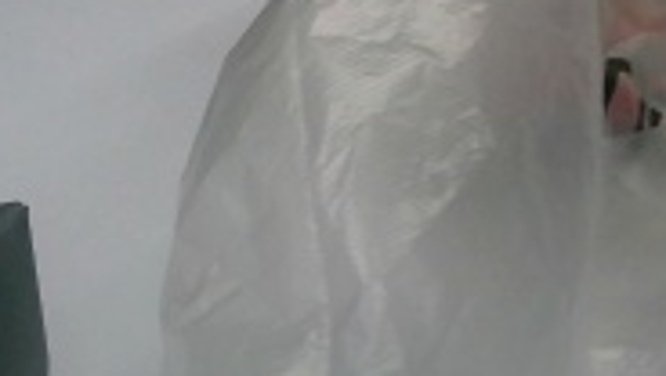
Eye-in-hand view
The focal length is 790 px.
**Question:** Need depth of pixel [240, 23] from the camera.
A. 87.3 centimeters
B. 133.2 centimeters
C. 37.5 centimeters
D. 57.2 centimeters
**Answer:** C.

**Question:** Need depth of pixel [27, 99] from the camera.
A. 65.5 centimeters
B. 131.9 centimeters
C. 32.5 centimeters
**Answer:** C.

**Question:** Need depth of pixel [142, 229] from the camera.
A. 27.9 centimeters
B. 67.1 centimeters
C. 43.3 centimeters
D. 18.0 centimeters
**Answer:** A.

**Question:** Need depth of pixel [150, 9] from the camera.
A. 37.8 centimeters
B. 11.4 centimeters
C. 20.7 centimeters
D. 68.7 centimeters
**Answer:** A.

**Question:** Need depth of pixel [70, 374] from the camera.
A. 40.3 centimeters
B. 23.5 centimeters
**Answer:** B.

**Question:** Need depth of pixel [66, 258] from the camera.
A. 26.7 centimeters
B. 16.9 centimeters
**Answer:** A.

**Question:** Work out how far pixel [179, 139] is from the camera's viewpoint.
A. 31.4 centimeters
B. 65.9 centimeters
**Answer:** A.

